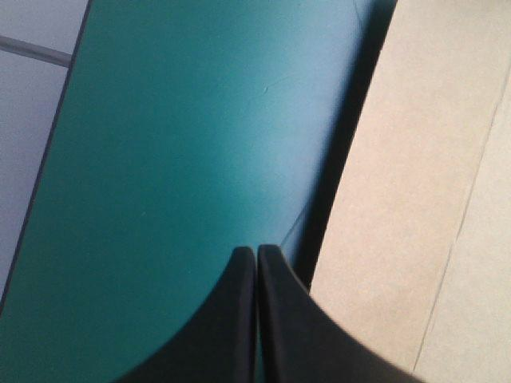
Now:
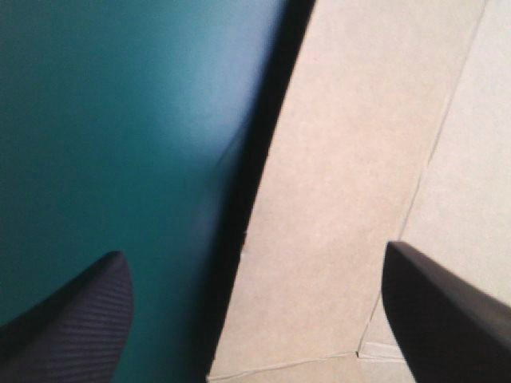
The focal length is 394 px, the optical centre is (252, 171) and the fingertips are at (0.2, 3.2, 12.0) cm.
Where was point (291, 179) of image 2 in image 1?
[343, 246]
